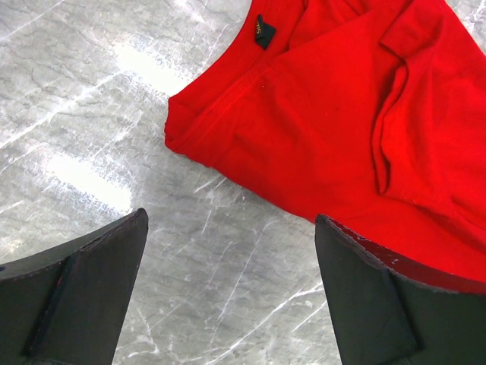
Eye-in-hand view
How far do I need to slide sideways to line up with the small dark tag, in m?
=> 0.021 right
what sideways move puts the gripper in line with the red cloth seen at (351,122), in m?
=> 0.089 right
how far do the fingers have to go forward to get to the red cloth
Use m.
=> 0.101
